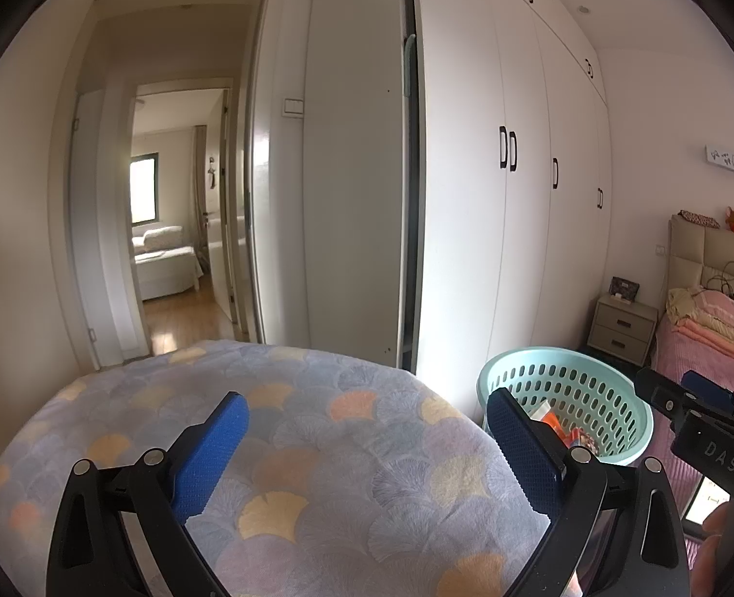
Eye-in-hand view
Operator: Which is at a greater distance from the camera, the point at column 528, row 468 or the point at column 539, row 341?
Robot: The point at column 539, row 341.
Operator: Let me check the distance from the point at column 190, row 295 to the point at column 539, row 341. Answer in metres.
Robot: 3.455 meters.
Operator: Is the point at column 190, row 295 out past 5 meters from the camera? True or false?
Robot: False.
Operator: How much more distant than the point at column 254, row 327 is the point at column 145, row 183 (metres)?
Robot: 2.458 meters.
